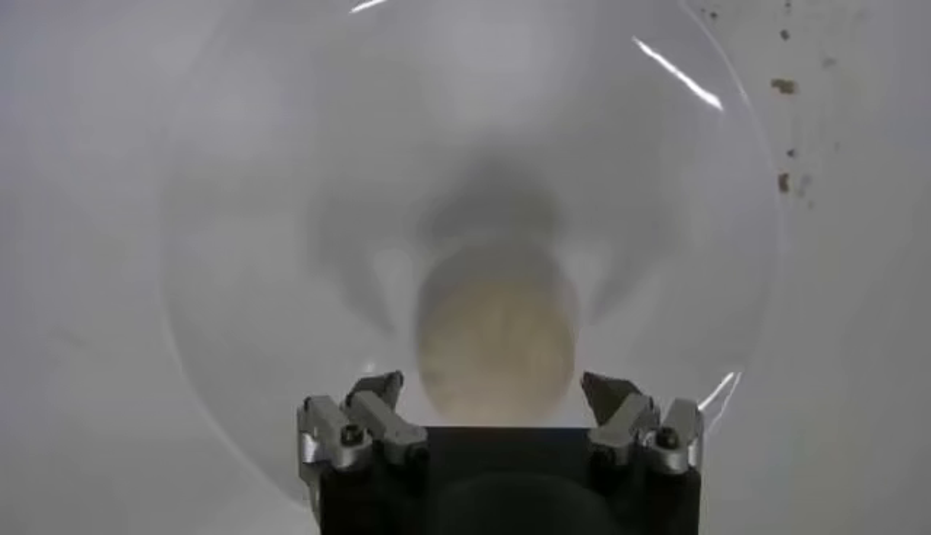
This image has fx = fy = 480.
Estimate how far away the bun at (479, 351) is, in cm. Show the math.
Real span ≈ 8.8 cm
Endpoints: (418, 351), (573, 351)
Apparent span = 573 - 418 = 155 px
Depth = focal length × real span / apparent span = 480 × 8.8 / 155 = 27.3 cm
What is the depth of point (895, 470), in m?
0.287
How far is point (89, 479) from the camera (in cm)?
24.8
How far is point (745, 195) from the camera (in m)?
0.262
